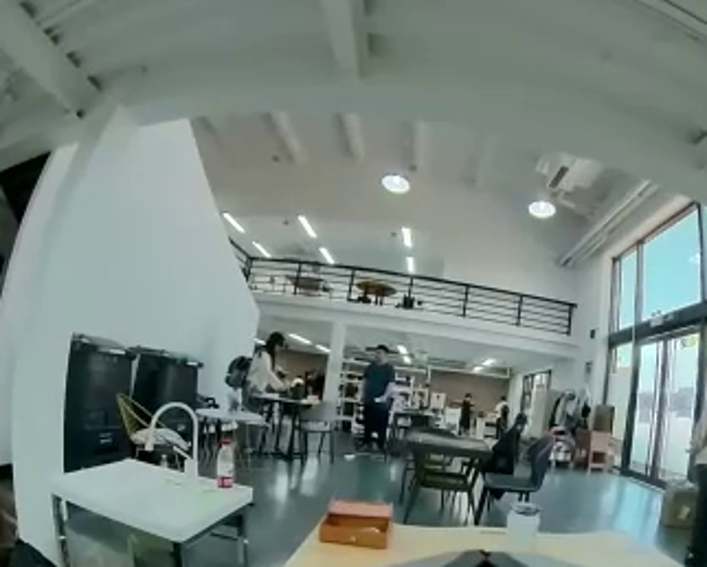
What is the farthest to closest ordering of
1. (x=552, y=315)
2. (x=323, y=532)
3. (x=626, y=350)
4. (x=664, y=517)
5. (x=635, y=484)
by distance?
(x=552, y=315) > (x=626, y=350) > (x=635, y=484) > (x=664, y=517) > (x=323, y=532)

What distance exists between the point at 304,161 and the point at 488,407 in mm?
7188

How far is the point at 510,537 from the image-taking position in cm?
66.3

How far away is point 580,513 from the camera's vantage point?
2.074 meters

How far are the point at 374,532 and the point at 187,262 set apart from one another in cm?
369.5

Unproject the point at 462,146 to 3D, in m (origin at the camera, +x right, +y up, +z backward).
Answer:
(1.967, 2.824, -6.548)

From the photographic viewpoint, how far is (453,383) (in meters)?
7.172

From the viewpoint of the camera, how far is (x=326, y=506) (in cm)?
227.3

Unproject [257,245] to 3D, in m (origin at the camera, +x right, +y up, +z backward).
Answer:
(-2.609, 1.086, -9.863)

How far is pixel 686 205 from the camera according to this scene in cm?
340.7

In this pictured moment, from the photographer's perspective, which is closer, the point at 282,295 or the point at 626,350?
the point at 626,350

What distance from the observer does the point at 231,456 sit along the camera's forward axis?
4.064 ft

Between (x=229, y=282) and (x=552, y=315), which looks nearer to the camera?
(x=229, y=282)

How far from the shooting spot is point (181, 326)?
379.7cm

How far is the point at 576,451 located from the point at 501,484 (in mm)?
3774

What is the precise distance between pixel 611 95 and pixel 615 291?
5302mm

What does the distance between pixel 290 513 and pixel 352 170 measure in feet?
24.215

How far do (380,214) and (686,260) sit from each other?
620.3 cm

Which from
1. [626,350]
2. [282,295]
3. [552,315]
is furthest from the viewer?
[282,295]

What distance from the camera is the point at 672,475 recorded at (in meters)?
2.399

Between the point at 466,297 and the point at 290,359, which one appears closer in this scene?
the point at 466,297

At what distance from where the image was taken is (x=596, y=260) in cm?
560.4

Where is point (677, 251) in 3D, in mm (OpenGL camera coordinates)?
(4617, 865, -3558)
